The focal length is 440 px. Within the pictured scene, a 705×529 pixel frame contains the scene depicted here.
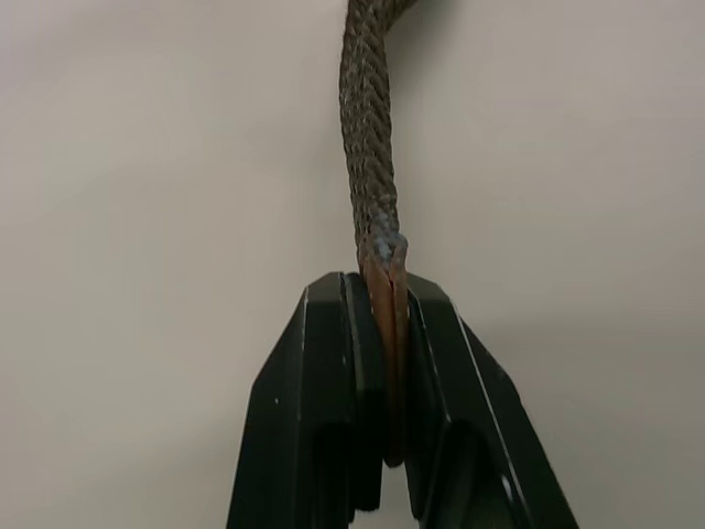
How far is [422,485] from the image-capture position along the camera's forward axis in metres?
0.07

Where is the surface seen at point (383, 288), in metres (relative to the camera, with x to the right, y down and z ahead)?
(0.005, 0.004, 0.073)

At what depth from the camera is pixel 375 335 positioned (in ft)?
0.22

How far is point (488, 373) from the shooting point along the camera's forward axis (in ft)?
0.21

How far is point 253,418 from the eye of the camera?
0.06m

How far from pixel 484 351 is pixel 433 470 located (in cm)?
1.9

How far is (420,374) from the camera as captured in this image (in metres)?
0.06

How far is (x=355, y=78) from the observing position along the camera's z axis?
0.10 metres

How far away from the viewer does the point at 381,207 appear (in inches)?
3.36

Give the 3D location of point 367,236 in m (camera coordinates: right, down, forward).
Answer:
(0.003, -0.005, 0.083)

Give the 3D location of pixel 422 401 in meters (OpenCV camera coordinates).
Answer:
(0.010, 0.020, 0.062)

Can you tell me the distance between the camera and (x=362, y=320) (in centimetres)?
6.9

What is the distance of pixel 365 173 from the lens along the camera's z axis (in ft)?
0.30
